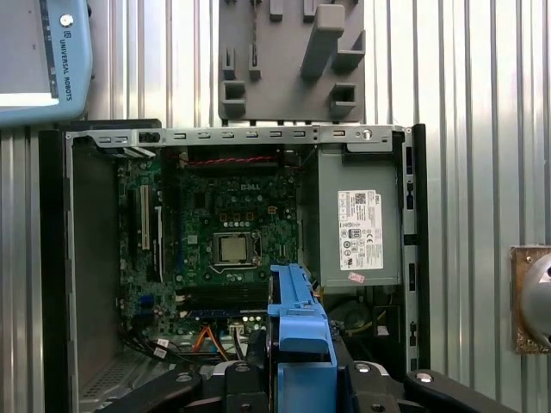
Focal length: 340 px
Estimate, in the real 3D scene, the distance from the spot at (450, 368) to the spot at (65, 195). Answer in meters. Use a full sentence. In the real scene, the spot at (450, 368) and the spot at (65, 195) are separated by 0.547 m, point to point.
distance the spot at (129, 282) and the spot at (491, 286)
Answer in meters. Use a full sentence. The Euclidean distance from the spot at (129, 282) to the spot at (491, 286) measures 0.519 m.
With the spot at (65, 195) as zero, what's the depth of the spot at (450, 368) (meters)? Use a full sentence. Relative to the spot at (65, 195), the spot at (450, 368) is further back by 0.185 m.
